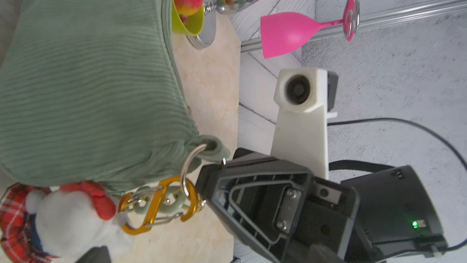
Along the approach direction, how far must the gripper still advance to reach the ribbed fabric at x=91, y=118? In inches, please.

Approx. 2.3 inches.

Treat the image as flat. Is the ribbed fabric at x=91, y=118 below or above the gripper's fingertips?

Above.

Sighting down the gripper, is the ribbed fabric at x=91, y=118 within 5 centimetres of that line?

no

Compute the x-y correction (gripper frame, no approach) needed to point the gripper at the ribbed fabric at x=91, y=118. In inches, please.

2.7 inches to the left, 1.3 inches up.

